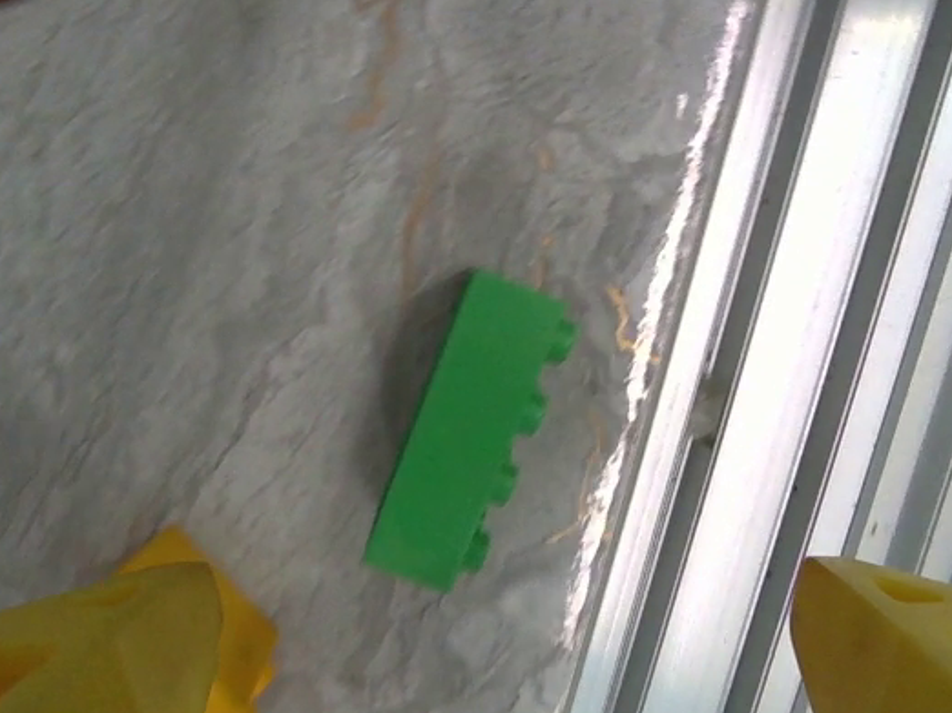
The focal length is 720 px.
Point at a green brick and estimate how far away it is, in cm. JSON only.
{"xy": [469, 427], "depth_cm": 14.2}
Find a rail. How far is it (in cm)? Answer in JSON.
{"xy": [794, 349], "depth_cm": 17.2}
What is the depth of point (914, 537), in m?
0.18
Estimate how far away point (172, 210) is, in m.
0.16
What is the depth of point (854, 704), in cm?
7.8
